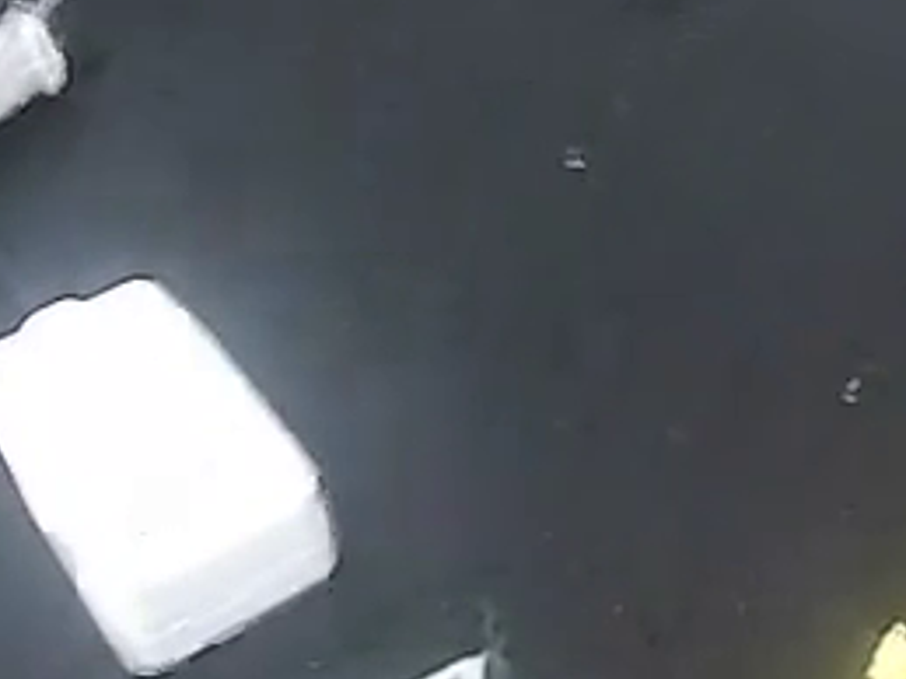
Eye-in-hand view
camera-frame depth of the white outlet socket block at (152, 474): 8 inches
